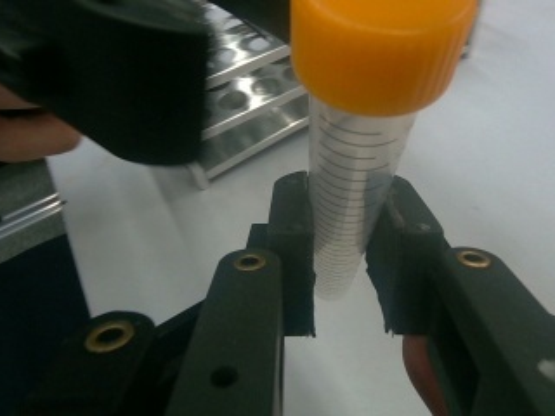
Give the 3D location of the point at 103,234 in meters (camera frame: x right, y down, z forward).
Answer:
(-0.107, 0.017, 0.244)

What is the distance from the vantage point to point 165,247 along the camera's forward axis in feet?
0.755

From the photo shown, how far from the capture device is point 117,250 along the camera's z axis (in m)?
0.235

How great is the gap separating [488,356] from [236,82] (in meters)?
0.220

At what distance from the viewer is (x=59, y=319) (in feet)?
0.823

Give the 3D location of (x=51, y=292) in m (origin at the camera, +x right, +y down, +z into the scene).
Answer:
(-0.152, 0.057, 0.268)

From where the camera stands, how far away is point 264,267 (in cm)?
7.1

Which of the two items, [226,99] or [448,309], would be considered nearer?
[448,309]

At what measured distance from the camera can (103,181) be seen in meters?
0.274

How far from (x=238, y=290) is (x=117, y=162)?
249mm

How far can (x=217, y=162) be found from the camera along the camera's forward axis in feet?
0.811

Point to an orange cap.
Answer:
[382, 58]

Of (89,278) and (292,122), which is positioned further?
(292,122)

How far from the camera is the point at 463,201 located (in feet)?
0.700

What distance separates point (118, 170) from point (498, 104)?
276 mm

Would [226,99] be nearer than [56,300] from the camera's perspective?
Yes

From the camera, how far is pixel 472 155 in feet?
0.765

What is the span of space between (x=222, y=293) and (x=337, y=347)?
0.129 m
